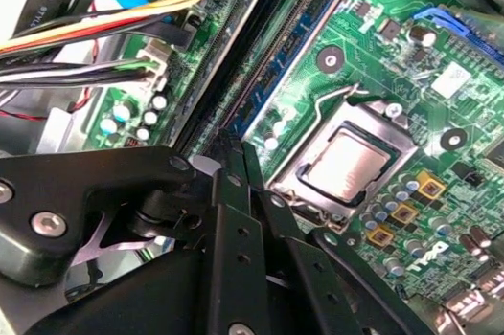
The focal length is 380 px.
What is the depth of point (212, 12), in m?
0.16
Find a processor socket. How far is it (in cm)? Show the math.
Pixel: (335, 170)
Opposite edges: (304, 205), (385, 117)
Apparent size = sqrt((385 - 304)**2 + (205 - 117)**2) = 120 px
Real size ~ 5.9 cm
Depth = focal length * real size / apparent size = 380 * 5.9 / 120 = 18.7 cm
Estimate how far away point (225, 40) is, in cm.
14.5
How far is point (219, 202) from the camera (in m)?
0.11
